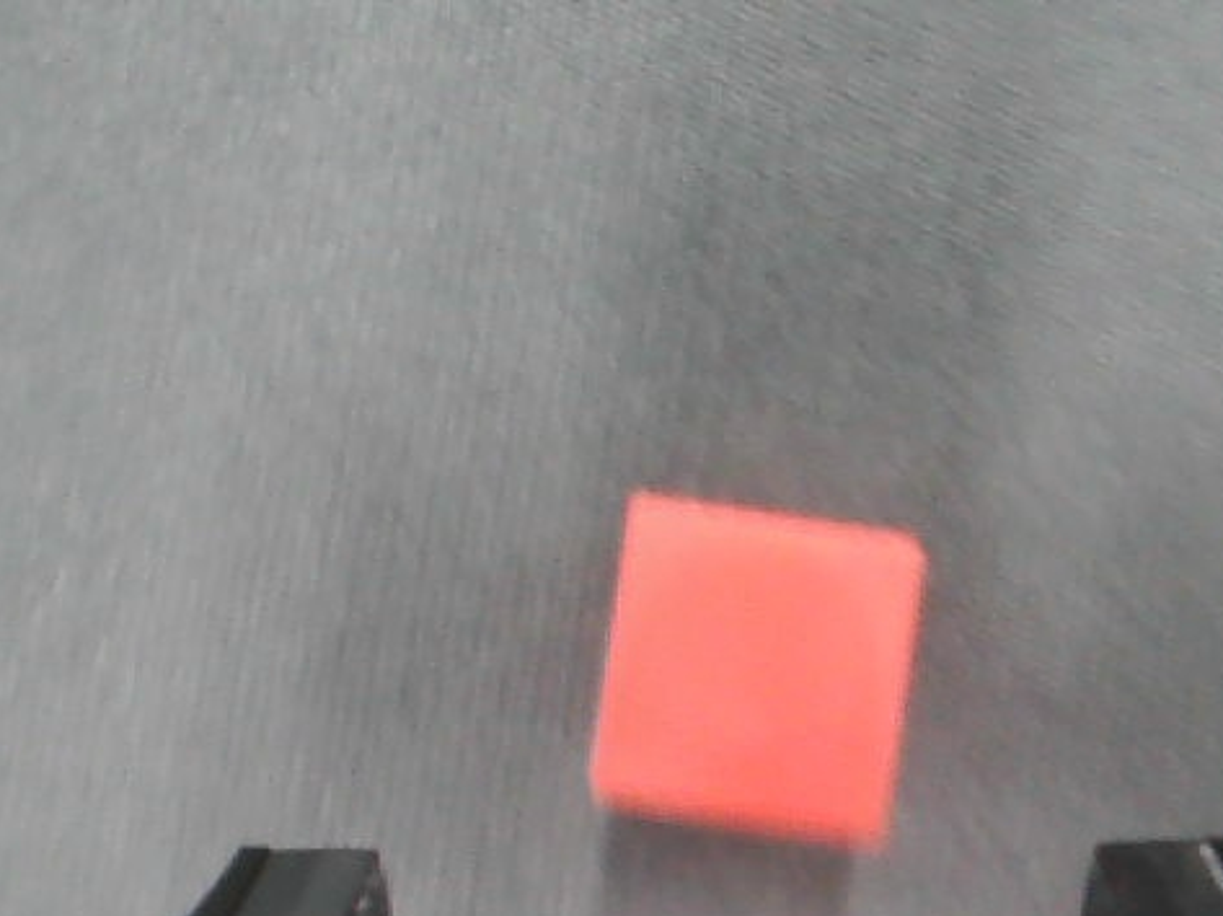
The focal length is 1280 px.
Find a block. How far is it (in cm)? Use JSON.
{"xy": [756, 668], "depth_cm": 14.5}
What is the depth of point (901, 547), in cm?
14.6
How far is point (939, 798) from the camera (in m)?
0.175
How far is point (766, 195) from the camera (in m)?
0.179
